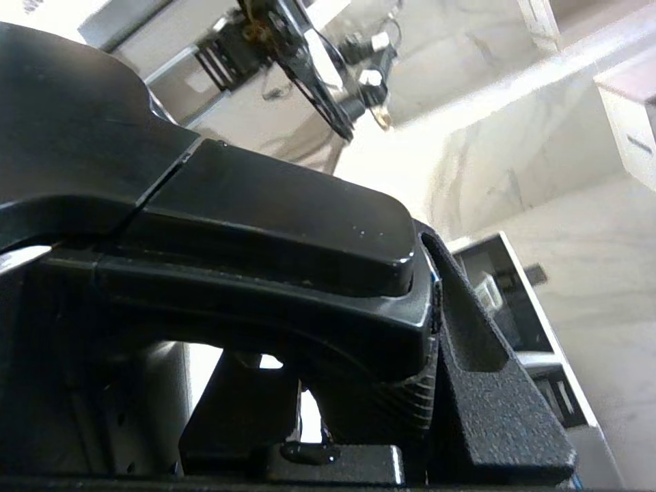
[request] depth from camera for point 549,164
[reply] approximately 1.49m
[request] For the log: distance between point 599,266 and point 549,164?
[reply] approximately 0.47m
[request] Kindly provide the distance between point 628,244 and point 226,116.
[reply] approximately 1.29m
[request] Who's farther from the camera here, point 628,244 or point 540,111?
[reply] point 540,111
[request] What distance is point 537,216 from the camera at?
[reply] approximately 1.52m
